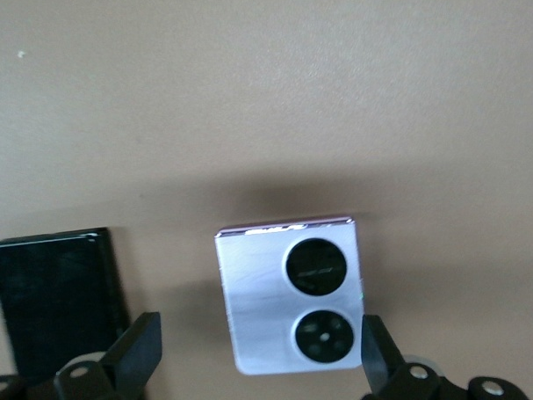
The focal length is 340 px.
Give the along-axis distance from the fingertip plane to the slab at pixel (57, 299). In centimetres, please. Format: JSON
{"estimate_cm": 3.2}
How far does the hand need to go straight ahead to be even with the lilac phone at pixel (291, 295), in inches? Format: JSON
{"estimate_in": 0.7}
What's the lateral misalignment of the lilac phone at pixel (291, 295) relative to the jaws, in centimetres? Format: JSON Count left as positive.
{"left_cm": -1.5}
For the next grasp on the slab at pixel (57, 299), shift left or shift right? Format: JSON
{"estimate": "left"}
